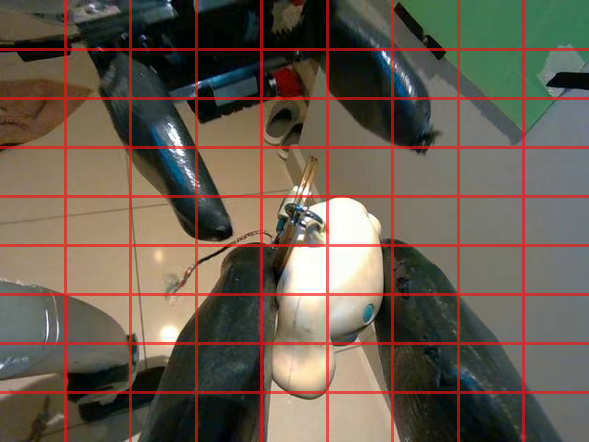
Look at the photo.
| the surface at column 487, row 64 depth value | 523 mm |
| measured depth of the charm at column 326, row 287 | 76 mm |
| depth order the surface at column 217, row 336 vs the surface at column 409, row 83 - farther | The surface at column 409, row 83 |
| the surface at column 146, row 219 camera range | 1072 mm |
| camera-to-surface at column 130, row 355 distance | 541 mm |
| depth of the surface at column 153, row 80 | 109 mm |
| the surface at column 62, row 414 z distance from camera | 764 mm |
